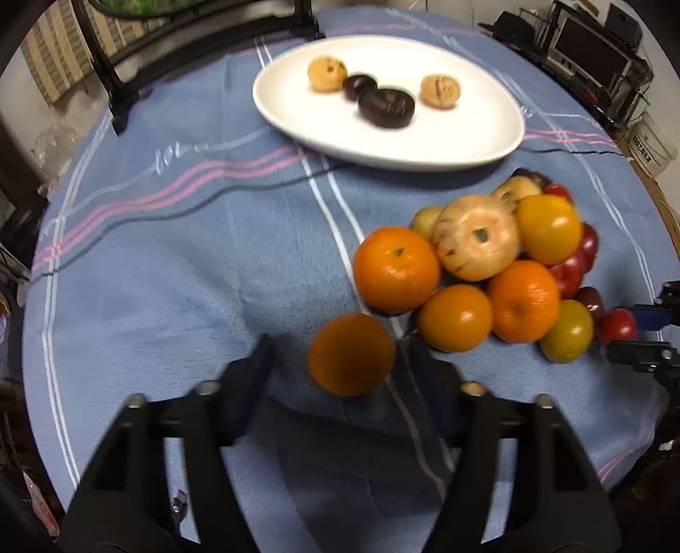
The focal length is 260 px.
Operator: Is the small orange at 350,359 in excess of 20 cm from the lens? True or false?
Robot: false
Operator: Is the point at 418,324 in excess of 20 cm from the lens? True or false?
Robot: false
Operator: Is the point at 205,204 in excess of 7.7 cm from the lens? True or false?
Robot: true
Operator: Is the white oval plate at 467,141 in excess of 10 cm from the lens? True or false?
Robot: true
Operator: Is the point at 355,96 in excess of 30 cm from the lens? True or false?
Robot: false
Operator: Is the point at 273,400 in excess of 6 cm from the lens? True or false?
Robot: true
